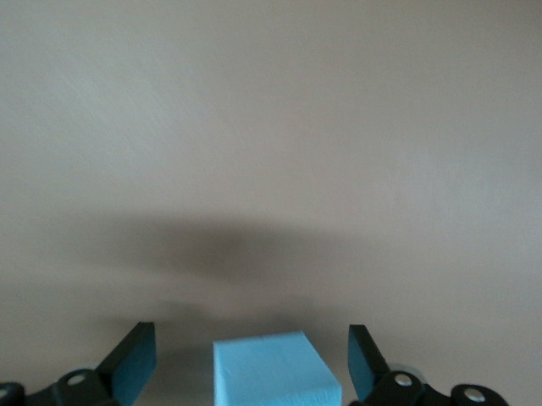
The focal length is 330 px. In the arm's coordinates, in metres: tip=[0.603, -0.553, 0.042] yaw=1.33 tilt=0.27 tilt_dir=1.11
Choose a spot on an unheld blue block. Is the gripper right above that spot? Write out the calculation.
Unheld blue block: at (276, 370)
Where the gripper would land: (241, 303)
Offset right in the picture ≈ 0.008 m
Offset up in the picture ≈ -0.013 m
Picture right, in the arm's axes = (cos(yaw), sin(yaw)) = (cos(1.33), sin(1.33)) = (0.238, 0.971)
Picture up, in the arm's axes = (-sin(yaw), cos(yaw)) = (-0.971, 0.238)
Move = offset right · picture right + offset up · picture up = 0.008 · (0.238, 0.971) + (-0.013) · (-0.971, 0.238) = (0.015, 0.005) m
Goal = tip + move = (0.603, -0.553) + (0.015, 0.005) = (0.618, -0.548) m
Distance to move = √(0.015² + 0.005²) = 0.016 m
Lined up (within 0.02 m)? 0.016 < 0.02, so yes
